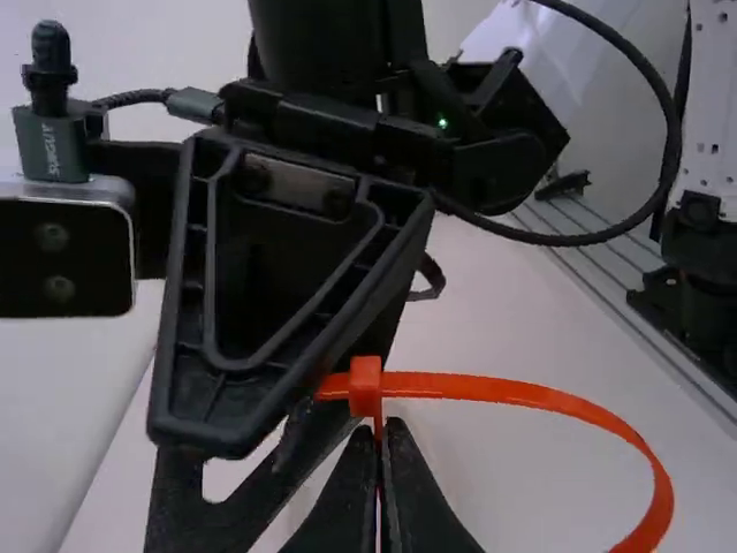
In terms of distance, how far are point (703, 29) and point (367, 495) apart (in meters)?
0.402

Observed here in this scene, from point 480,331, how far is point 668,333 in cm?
21.9

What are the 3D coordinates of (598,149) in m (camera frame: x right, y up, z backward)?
(0.441, 0.265, -0.897)

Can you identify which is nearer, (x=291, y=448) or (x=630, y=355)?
(x=291, y=448)

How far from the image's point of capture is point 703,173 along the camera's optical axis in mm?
360

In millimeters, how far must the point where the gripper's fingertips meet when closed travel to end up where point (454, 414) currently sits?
430

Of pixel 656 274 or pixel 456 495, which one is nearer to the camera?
pixel 456 495

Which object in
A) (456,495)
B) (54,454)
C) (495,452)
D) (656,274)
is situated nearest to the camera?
(456,495)

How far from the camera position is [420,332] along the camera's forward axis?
64.0 cm

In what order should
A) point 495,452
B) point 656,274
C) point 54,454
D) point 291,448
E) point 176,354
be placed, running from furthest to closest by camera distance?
1. point 656,274
2. point 54,454
3. point 495,452
4. point 291,448
5. point 176,354

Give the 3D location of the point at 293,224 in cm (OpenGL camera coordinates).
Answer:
(-2.2, 1.5, -11.6)

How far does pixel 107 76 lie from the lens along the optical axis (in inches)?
29.85

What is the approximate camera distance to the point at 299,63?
0.177m

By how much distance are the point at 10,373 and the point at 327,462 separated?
357mm

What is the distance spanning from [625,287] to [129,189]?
1.974 ft

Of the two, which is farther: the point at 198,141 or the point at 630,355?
the point at 630,355

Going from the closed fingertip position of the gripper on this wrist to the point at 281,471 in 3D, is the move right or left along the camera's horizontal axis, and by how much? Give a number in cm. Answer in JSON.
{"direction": "left", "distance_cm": 2.3}

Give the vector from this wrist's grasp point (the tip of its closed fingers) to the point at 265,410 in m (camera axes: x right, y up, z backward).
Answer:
(-0.019, 0.013, 0.021)

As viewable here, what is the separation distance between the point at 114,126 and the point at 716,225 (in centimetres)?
88.9

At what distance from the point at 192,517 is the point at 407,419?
435 mm

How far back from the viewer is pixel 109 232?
12.9 cm

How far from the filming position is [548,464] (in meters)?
0.424

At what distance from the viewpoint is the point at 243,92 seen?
0.425ft

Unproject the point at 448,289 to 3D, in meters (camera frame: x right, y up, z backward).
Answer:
(0.111, -0.014, -0.718)

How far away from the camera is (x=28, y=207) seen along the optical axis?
0.401 ft

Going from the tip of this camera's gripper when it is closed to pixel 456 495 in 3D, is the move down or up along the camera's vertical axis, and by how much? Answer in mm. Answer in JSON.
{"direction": "down", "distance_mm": 166}

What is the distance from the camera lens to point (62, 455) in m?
0.518
